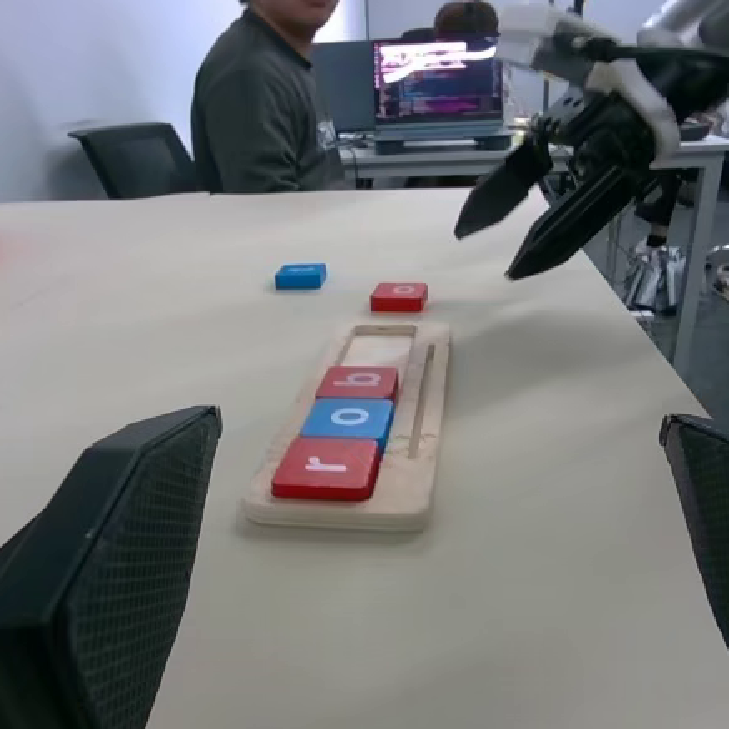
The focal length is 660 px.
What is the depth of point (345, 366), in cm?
27.2
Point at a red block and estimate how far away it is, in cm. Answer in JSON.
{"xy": [320, 468], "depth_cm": 20.3}
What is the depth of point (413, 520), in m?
0.192
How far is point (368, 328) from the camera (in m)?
0.330
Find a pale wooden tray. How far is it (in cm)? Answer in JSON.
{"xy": [401, 505], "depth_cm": 19.4}
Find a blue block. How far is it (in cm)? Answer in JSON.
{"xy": [293, 277], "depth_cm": 40.8}
